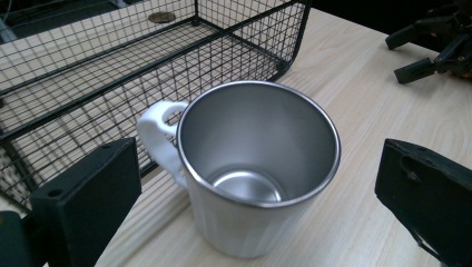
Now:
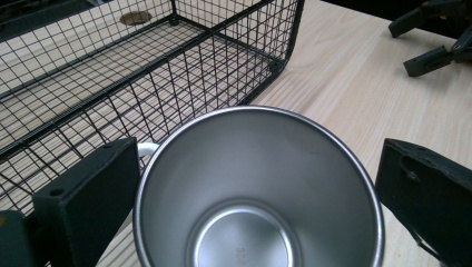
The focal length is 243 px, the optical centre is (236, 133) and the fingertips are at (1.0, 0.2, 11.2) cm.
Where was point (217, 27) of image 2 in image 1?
[231, 28]
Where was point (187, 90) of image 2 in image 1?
[201, 77]
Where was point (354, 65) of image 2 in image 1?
[351, 70]
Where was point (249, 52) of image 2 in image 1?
[258, 52]
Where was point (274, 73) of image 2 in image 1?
[280, 72]
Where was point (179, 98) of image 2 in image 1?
[192, 83]
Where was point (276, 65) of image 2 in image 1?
[282, 64]
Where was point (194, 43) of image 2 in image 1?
[208, 41]
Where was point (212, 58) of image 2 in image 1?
[224, 53]
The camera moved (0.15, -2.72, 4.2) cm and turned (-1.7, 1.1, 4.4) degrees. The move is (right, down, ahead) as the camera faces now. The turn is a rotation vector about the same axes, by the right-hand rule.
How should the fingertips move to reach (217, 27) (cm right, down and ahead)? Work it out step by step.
Same point in image 1: (231, 28)
Lens distortion: small, but there's too little parallax to triangulate reliably
Depth ~ 15.8 cm
Right of the camera = (x - centre x) * depth / focal length = (217 - 236) * 15.8 / 243 = -1.2 cm
Down from the camera = (y - centre y) * depth / focal length = (27 - 133) * 15.8 / 243 = -6.9 cm
Offset = (right, down, depth) - fingertips = (-1.2, -6.9, 15.8) - (1.0, 0.2, 11.2) = (-2.2, -7.1, 4.6) cm
Between the fingers? no
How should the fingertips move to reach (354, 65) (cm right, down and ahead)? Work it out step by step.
Same point in image 1: (351, 70)
Lens distortion: small
With the camera's turn undone = (351, 70) rotated by (1.7, -1.1, -4.4) degrees = (341, 54)
Disparity in x = 341 - 354 = -13 px
Pixels from centre = 341 - 236 = 105 px
Depth = (focal length * move right - pixels from centre * move ahead) / disparity = (243 * 0.15 - 105 * 4.2) / (-13) = (36.45 - 441) / (-13) = -404.55 / (-13) = 31.1 cm
Right of the camera ~ 15.4 cm
Down from the camera ~ -8.9 cm
Offset = (right, down, depth) - fingertips = (15.4, -8.9, 31.1) - (1.0, 0.2, 11.2) = (14.4, -9.1, 19.9) cm
Between the fingers? no
